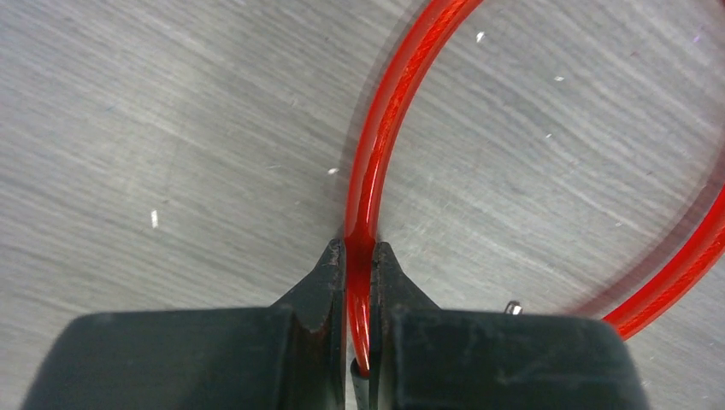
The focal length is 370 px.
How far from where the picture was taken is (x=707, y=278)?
184mm

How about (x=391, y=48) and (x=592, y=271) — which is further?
(x=592, y=271)

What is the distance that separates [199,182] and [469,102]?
4.19 inches

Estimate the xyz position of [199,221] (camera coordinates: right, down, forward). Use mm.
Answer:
(-62, 5, 141)

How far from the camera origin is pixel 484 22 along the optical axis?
0.437 ft

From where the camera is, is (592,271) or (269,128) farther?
(592,271)

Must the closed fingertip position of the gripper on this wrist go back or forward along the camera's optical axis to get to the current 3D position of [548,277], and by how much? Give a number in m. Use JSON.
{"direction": "forward", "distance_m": 0.022}

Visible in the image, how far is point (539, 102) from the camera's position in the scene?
145 millimetres

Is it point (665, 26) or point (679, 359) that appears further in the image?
point (679, 359)

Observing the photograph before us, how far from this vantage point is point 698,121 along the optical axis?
15.7cm

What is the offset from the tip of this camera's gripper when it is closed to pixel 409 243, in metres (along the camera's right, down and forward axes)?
(0.023, -0.002, 0.007)

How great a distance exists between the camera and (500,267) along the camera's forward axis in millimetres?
166

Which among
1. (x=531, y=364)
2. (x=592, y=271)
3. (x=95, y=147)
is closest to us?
(x=531, y=364)

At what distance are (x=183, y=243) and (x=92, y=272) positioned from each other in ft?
0.121

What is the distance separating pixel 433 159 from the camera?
0.146 meters

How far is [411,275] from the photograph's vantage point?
0.161 m

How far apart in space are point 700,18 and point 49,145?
247 millimetres

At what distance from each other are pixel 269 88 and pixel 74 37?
0.206 feet

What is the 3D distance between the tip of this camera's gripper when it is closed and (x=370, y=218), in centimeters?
1.7

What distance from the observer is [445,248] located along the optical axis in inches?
6.26

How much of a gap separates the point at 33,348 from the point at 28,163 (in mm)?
77

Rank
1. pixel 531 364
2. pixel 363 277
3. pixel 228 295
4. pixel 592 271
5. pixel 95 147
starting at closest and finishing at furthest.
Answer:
pixel 531 364
pixel 363 277
pixel 95 147
pixel 228 295
pixel 592 271

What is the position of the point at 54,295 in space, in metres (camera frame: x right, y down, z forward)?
(-0.120, 0.034, 0.143)

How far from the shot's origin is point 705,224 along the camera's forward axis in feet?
0.558

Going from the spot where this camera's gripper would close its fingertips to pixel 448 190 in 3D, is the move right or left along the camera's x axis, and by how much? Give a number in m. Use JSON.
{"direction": "right", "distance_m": 0.038}

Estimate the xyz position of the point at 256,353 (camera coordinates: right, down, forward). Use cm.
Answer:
(-0.9, 1.3, 3.2)

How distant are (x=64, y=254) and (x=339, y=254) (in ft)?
0.348
